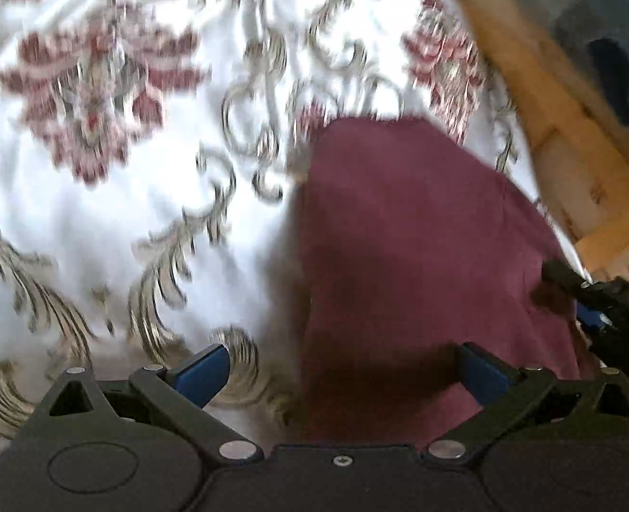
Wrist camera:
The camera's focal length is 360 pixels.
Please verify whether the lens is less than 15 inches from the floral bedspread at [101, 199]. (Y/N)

Y

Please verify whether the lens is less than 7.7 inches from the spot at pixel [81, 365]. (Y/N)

Y

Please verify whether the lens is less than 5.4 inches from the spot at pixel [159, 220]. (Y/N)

N

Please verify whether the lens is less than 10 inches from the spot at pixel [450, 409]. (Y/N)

Y

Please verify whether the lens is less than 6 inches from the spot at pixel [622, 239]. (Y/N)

N

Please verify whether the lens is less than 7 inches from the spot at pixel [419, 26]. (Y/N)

N

